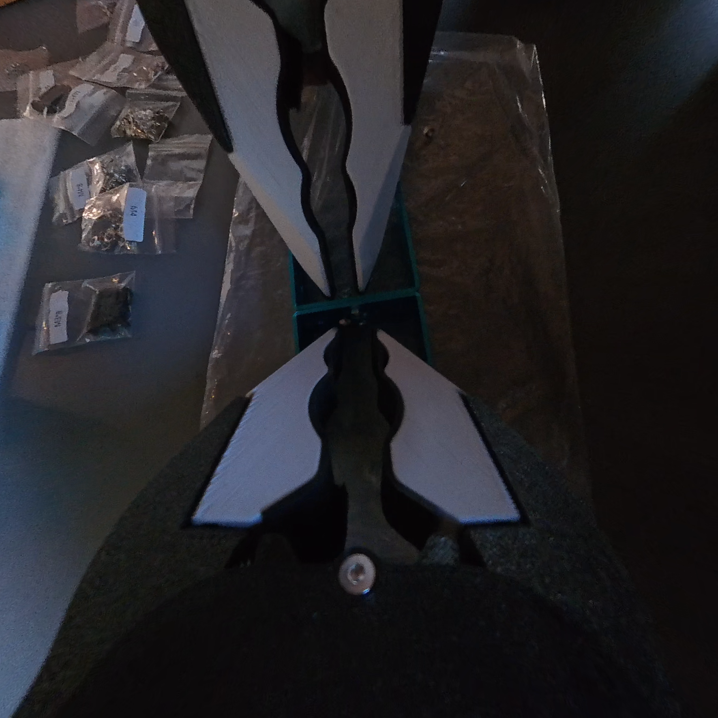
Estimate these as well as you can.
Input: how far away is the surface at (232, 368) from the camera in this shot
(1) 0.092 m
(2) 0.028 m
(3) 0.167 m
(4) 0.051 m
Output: 3
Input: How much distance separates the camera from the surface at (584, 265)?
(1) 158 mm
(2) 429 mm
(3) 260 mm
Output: 1
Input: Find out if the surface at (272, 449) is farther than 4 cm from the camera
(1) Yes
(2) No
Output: 1
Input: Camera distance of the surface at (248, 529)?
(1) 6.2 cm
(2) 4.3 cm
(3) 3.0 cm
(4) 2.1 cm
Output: 1
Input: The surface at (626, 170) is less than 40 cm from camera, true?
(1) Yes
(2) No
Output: 1
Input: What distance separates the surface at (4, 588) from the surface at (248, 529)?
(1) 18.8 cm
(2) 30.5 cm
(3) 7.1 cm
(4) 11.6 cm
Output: 1
